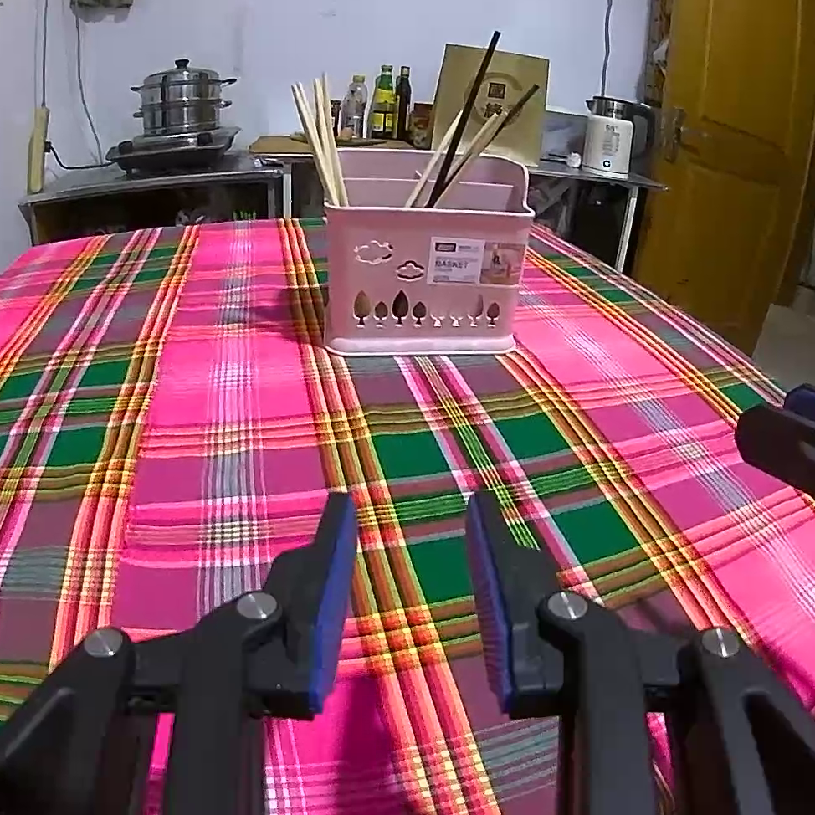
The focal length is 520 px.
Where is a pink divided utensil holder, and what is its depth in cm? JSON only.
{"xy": [417, 280], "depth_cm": 35.6}
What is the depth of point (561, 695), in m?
0.063
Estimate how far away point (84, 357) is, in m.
0.344
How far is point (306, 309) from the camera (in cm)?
43.7
